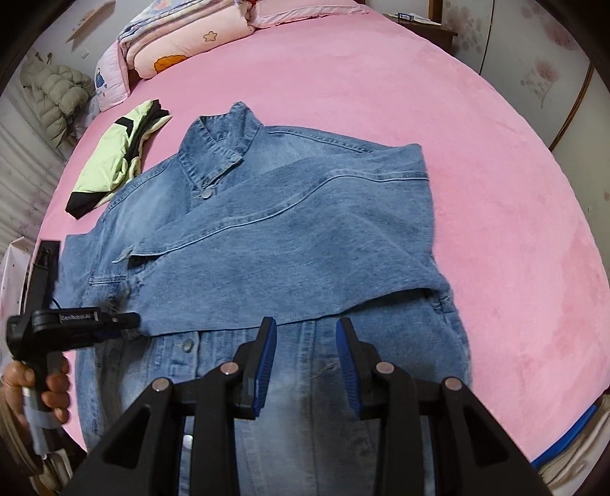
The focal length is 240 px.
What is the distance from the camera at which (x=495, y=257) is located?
20.0cm

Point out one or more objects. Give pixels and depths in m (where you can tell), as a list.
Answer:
- blue denim jacket (305,229): 0.249 m
- pink bed (495,190): 0.229 m
- grey puffer coat (57,95)

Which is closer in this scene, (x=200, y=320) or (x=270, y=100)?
(x=200, y=320)

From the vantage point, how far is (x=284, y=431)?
163 millimetres

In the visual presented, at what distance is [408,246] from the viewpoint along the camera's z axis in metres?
0.21

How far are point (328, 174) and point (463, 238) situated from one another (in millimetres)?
179

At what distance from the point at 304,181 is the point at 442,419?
0.897 feet

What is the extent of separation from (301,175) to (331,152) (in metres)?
0.06

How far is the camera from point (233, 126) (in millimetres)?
312

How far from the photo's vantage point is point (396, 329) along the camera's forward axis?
191 mm

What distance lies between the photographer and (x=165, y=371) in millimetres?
200

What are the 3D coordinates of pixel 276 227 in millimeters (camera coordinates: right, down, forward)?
(-33, -40, 256)

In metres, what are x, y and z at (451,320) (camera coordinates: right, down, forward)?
(0.138, 0.055, 0.185)

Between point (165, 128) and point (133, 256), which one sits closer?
point (133, 256)

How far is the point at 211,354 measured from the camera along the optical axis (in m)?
0.21

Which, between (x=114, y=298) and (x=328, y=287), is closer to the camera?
(x=328, y=287)

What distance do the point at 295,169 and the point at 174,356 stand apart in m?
0.27

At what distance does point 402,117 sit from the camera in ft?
1.00
